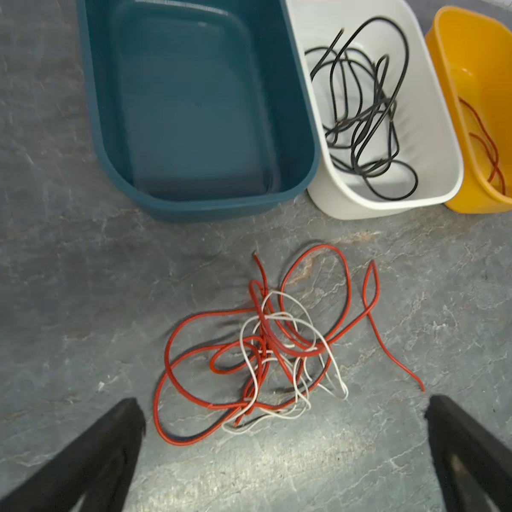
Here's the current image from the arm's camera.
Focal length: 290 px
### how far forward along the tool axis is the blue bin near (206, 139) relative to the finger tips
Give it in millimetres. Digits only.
232

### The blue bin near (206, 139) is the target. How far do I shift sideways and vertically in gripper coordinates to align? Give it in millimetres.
66 left, 54 up

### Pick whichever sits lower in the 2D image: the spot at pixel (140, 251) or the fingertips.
the fingertips

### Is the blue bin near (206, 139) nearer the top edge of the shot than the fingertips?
yes

